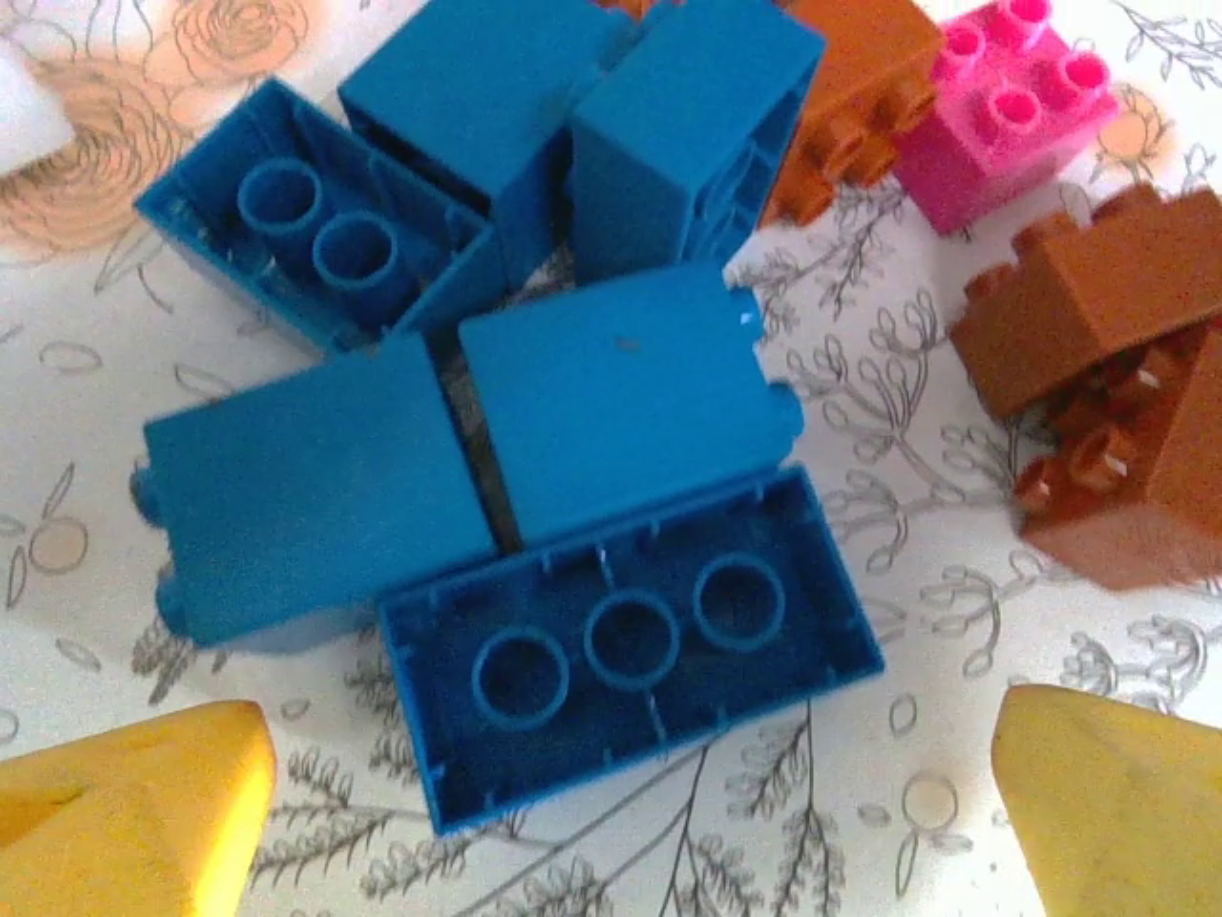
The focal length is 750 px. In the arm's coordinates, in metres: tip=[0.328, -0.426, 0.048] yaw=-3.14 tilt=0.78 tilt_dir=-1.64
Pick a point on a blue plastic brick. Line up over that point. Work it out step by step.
Blue plastic brick: at (554, 667)
Where the gripper would land: (626, 730)
Error right in the image ≈ -0.011 m
Error up in the image ≈ 0.009 m
Image right, in the arm's axes = (cos(yaw), sin(yaw)) = (cos(-3.14), sin(-3.14)) = (-1.000, -0.002)
Image up, in the arm's axes = (-sin(yaw), cos(yaw)) = (0.002, -1.000)
Move = error right × image right + error up × image up = -0.011 × (-1.000, -0.002) + 0.009 × (0.002, -1.000) = (0.011, -0.009) m
New position = tip + move = (0.328, -0.426) + (0.011, -0.009) = (0.339, -0.435) m
Distance to move = √(0.011² + (-0.009)²) = 0.014 m
Lined up to begin with (within 0.02 m)? 0.014 < 0.02, so yes
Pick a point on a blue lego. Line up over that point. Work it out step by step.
Blue lego: at (680, 138)
Where the gripper would land: (626, 730)
Error right in the image ≈ 0.005 m
Error up in the image ≈ 0.071 m
Image right, in the arm's axes = (cos(yaw), sin(yaw)) = (cos(-3.14), sin(-3.14)) = (-1.000, -0.002)
Image up, in the arm's axes = (-sin(yaw), cos(yaw)) = (0.002, -1.000)
Move = error right × image right + error up × image up = 0.005 × (-1.000, -0.002) + 0.071 × (0.002, -1.000) = (-0.005, -0.071) m
New position = tip + move = (0.328, -0.426) + (-0.005, -0.071) = (0.323, -0.497) m
Distance to move = √((-0.005)² + (-0.071)²) = 0.071 m
Lined up to begin with (within 0.02 m)? 0.071 ≥ 0.02, so no
